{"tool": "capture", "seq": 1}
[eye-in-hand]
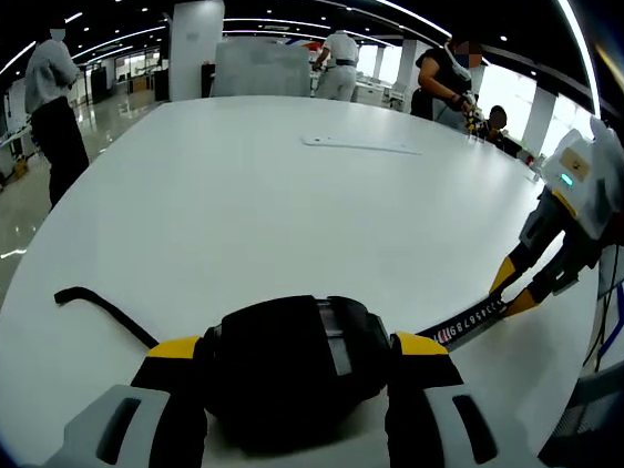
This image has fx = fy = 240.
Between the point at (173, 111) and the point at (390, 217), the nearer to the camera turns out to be the point at (390, 217).
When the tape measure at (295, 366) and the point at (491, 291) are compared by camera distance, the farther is the point at (491, 291).
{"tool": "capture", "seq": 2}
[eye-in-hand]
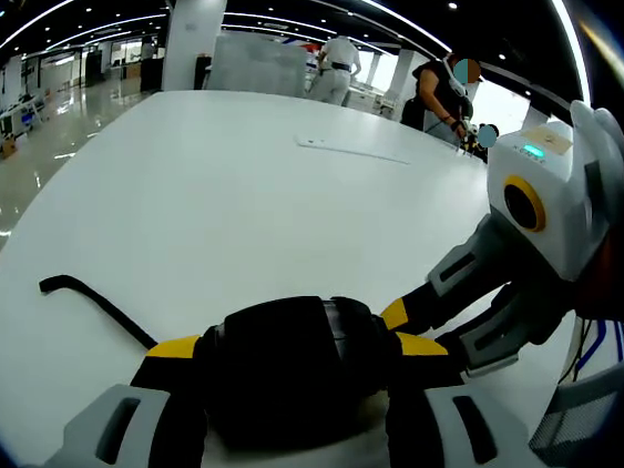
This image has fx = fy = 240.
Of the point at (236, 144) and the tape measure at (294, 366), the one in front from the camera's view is the tape measure at (294, 366).
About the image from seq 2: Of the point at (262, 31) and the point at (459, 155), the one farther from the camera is the point at (262, 31).
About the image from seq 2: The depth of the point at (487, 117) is 373.2 cm.
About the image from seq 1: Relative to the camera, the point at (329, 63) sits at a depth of 220.0 cm.
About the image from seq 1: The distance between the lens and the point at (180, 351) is 7.8 cm.
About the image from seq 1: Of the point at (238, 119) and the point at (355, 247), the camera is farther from the point at (238, 119).
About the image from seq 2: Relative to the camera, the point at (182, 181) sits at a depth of 26.4 cm.
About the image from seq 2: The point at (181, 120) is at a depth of 43.8 cm.
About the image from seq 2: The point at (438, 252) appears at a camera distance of 28.8 cm.
